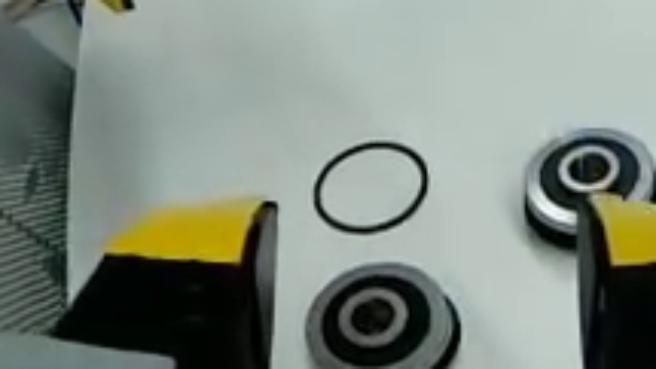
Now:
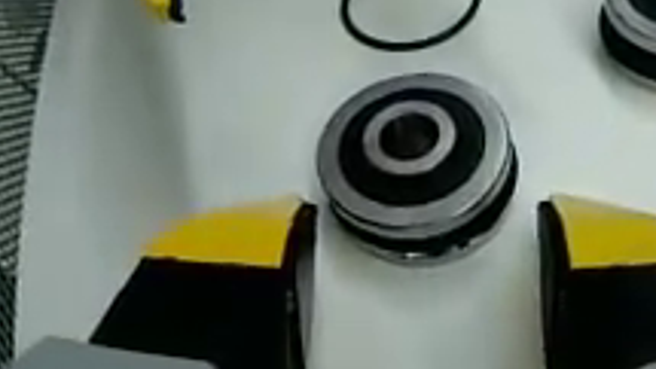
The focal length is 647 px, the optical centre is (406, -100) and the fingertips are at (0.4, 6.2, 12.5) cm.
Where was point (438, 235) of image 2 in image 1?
out of view
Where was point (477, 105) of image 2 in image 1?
[424, 289]
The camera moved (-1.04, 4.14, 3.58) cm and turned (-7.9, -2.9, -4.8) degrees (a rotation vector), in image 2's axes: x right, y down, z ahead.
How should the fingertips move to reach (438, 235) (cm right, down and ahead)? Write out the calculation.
Same point in image 1: out of view, so can't triangulate
Depth: about 11.4 cm
Right of the camera: about 0.6 cm
Down from the camera: about 6.5 cm
Offset = (right, down, depth) - fingertips = (0.6, 6.5, 11.4) - (0.4, 6.2, 12.5) = (0.2, 0.3, -1.1) cm
Is that point where the fingertips would close? yes
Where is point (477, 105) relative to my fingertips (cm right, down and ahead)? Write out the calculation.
Same point in image 1: (424, 289)
Lens distortion: too large to triangulate
Depth: about 13.3 cm
Right of the camera: about 1.5 cm
Down from the camera: about 4.4 cm
Offset = (right, down, depth) - fingertips = (1.5, 4.4, 13.3) - (0.4, 6.2, 12.5) = (1.1, -1.8, 0.8) cm
Is that point where the fingertips would close? maybe
